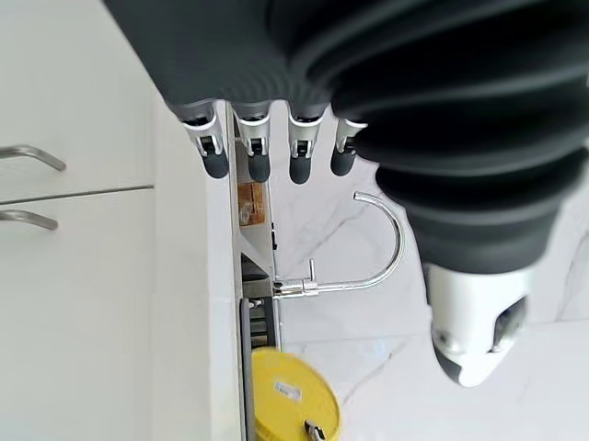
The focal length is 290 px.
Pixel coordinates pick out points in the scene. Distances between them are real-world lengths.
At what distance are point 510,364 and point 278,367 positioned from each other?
1.950ft

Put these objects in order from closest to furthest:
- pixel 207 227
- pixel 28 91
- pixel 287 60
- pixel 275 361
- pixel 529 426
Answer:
pixel 287 60 < pixel 207 227 < pixel 28 91 < pixel 275 361 < pixel 529 426

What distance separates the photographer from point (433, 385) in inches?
27.73

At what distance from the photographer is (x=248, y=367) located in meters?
0.29

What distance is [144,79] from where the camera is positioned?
12.18 inches

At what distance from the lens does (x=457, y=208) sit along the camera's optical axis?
58 mm

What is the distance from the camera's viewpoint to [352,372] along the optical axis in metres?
0.72

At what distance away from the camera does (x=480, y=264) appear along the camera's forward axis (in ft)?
0.22

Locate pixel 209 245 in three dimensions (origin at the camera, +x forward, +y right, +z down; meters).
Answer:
(0.235, -0.074, 0.006)

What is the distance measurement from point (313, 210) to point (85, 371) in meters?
0.66

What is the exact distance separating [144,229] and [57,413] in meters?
0.17

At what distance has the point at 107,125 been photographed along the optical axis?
0.30m

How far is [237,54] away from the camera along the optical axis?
0.199 ft

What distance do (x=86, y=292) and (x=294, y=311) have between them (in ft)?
1.81

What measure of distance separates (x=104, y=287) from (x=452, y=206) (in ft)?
0.96

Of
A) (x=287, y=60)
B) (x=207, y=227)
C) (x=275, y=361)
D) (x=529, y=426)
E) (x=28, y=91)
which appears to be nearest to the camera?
(x=287, y=60)

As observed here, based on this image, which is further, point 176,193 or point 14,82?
point 14,82

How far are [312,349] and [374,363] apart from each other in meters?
0.16

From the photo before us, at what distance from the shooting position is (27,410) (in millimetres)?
243

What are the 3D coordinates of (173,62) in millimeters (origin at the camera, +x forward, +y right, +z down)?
(66, -29, -41)

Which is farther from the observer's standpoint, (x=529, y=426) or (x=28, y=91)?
(x=529, y=426)

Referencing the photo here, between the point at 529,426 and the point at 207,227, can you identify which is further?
the point at 529,426

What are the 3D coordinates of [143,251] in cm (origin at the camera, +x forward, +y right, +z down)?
(26.5, -14.4, 1.2)
